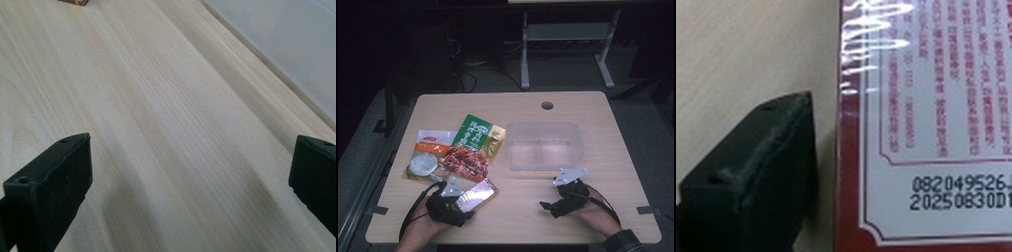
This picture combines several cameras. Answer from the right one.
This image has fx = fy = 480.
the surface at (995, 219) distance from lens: 7.8 cm
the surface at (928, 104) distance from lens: 8.5 cm
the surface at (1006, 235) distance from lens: 7.8 cm
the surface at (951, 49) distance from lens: 8.7 cm
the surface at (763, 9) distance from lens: 12.6 cm
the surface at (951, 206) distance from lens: 8.0 cm
